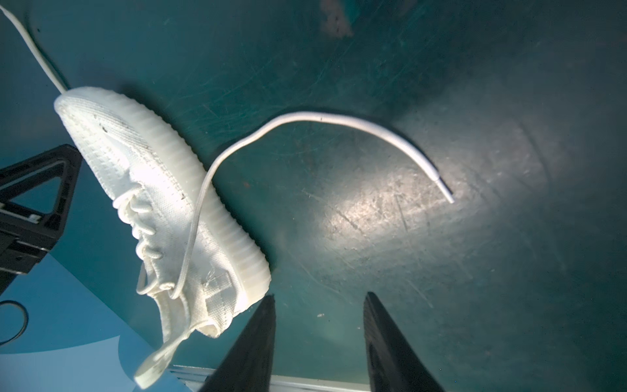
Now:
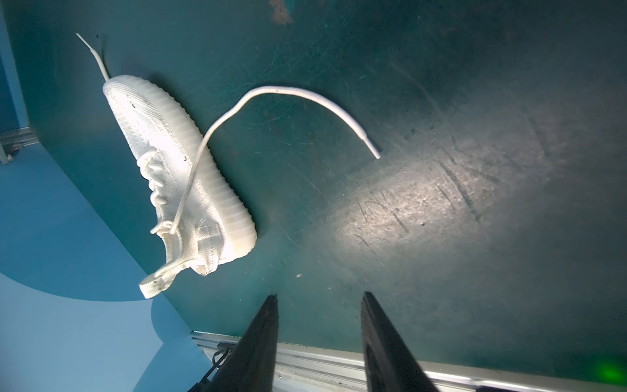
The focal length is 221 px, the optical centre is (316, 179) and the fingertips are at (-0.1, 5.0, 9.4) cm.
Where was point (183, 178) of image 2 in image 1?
[180, 221]
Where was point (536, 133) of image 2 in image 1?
out of view
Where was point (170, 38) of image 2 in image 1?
[159, 41]
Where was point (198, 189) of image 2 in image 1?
[201, 233]
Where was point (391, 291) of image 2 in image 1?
[437, 332]
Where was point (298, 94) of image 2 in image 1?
[350, 125]
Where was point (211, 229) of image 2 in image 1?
[220, 280]
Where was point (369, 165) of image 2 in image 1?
[435, 206]
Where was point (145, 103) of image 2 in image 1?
[122, 126]
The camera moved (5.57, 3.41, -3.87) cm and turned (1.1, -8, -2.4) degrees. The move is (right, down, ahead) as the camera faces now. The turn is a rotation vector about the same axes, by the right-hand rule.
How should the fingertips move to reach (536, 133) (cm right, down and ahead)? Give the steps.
Same point in image 1: out of view, so can't triangulate
Estimated depth ≈ 11.9 cm
Right of the camera ≈ 11.9 cm
Down from the camera ≈ -2.3 cm
Offset = (right, down, depth) - fingertips = (11.9, -2.3, 11.9) - (-0.1, 5.0, 9.4) = (12.0, -7.3, 2.5) cm
Would the fingertips close on that exact spot? no
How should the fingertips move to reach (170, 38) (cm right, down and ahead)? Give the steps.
Same point in image 1: (159, 41)
Lens distortion: small
Without the rotation = (159, 41) rotated by (-1.1, 8, 2.4) degrees = (208, 52)
Disparity in x = 208 - 170 = 38 px
Pixels from centre = 208 - 316 = -108 px
Depth = (focal length · move right - pixels from centre · move ahead) / disparity = (221 · 5.57 - (-108) · (-3.87)) / 38 = (1230.97 - 417.96) / 38 = 813.01 / 38 = 21.4 cm
Right of the camera ≈ -14.2 cm
Down from the camera ≈ -12.8 cm
Offset = (right, down, depth) - fingertips = (-14.2, -12.8, 21.4) - (-0.1, 5.0, 9.4) = (-14.1, -17.8, 12.0) cm
Would the fingertips close on that exact spot? no
